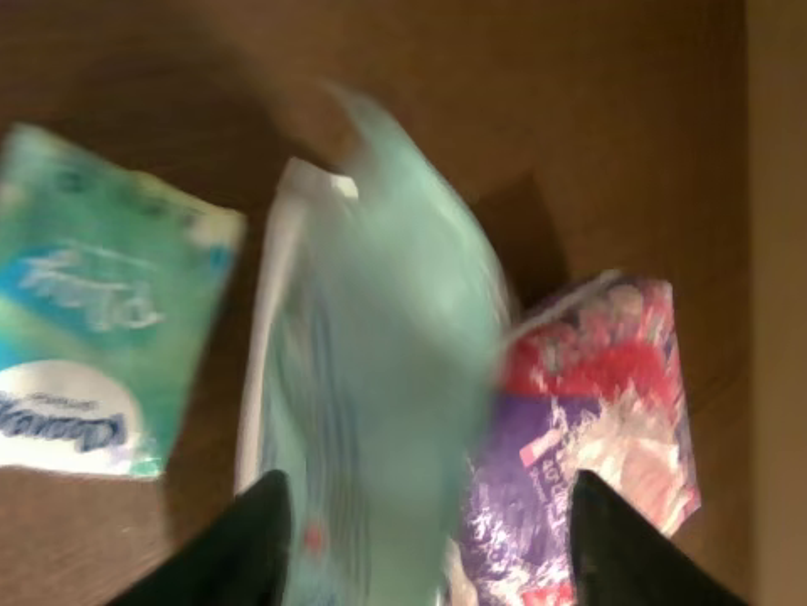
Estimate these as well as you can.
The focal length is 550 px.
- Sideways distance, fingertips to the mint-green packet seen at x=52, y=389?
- left 9 cm
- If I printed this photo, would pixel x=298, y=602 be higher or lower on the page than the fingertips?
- lower
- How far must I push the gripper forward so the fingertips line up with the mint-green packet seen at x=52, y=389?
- roughly 4 cm
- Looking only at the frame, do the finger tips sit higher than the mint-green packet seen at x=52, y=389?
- no
